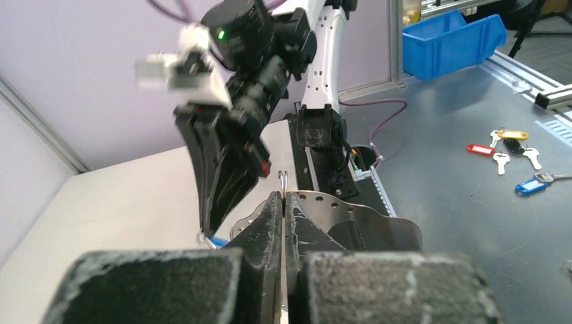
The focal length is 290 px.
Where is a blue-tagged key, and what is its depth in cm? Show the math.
Location: (531, 185)
Edge pixels: (517, 191), (542, 182)
Apparent span = √((542 - 517)² + (191 - 182)²) = 27 px
True span ≈ 4.4 cm
Distance from the camera = focal length · true span / apparent span = 290 · 4.4 / 27 = 47.3 cm
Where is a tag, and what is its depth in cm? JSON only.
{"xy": [477, 148], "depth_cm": 55.6}
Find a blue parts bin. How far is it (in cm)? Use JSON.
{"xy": [447, 45], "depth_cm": 72.7}
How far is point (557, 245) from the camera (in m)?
0.397
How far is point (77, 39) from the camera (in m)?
0.712
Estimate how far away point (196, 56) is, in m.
0.229
